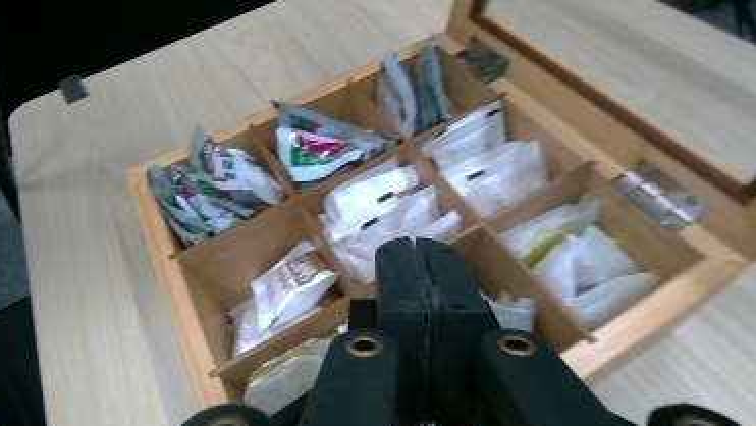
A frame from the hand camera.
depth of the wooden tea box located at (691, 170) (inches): 7.9
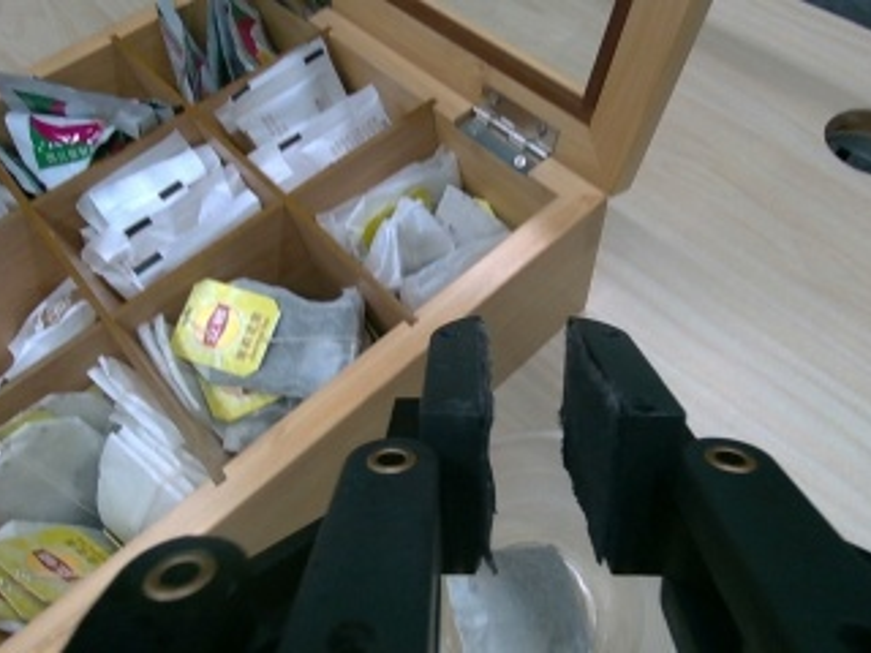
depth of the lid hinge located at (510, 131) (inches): 8.7
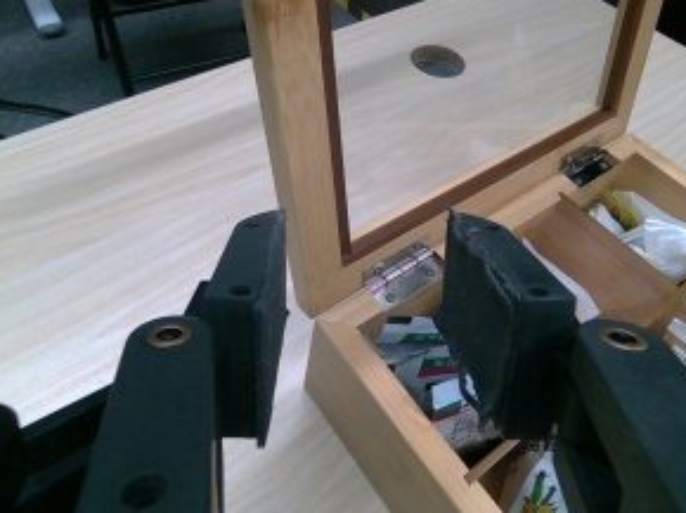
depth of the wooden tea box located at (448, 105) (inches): 8.5
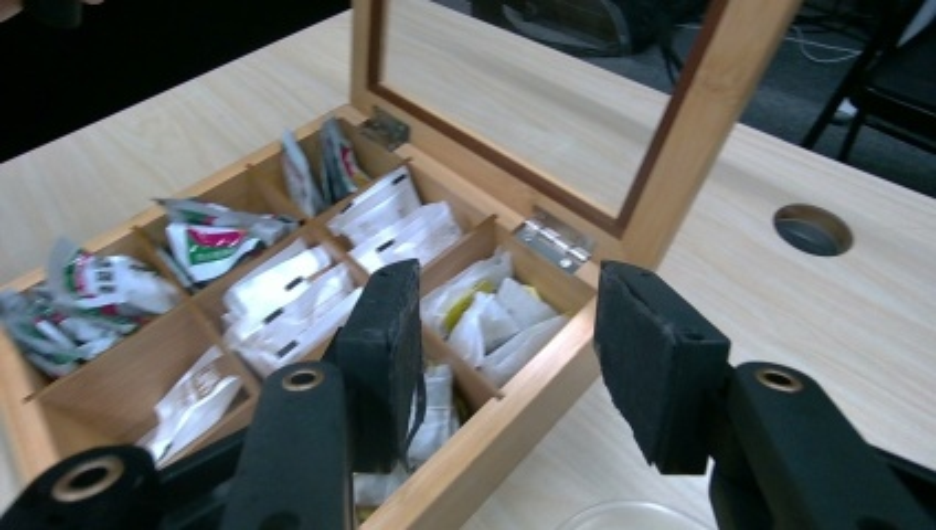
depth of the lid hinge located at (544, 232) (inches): 9.5
